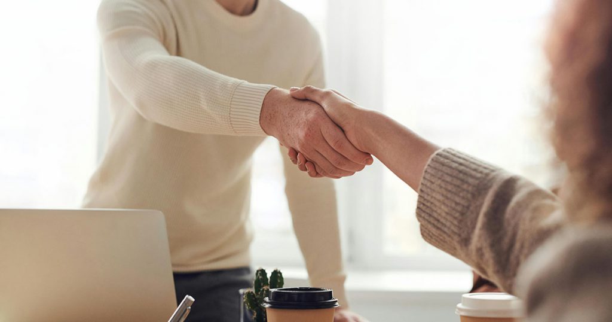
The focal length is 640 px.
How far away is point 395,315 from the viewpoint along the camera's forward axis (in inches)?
92.8

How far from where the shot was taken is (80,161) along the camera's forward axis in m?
2.77

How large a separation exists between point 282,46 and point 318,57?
0.38ft

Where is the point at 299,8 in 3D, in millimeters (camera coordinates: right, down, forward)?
(-29, -646, 2719)

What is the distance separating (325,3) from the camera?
273cm

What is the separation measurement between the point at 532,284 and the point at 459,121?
2.17 metres

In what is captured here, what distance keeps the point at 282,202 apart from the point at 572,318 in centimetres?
228

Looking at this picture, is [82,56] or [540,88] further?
[82,56]

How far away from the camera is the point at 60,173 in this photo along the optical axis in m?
2.74

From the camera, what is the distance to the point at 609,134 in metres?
0.53

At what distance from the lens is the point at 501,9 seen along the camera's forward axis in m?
2.59

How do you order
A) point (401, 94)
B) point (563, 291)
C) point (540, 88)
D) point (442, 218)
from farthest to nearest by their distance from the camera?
point (401, 94), point (442, 218), point (540, 88), point (563, 291)

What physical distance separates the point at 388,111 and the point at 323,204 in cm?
108

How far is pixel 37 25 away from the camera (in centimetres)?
274

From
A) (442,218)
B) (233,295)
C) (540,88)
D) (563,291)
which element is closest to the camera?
(563,291)

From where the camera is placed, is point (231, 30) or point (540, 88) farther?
point (231, 30)

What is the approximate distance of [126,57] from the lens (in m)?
1.42

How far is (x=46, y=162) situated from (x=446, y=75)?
1732 mm

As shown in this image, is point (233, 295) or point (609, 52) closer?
point (609, 52)

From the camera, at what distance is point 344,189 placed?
2.70 m

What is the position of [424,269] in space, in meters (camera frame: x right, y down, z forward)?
(0.50, 0.46, 2.69)

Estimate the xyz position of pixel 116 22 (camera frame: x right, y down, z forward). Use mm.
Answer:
(-437, -319, 1475)

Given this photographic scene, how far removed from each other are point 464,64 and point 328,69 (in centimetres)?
56
